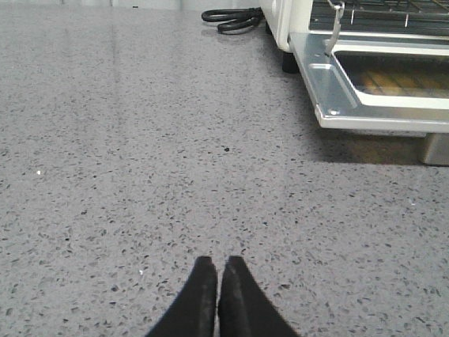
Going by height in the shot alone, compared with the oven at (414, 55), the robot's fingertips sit lower.
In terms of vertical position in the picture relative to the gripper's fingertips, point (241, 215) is further up.
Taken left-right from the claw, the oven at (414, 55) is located 0.170 m to the right.
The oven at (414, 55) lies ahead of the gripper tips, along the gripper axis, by 0.252 m.
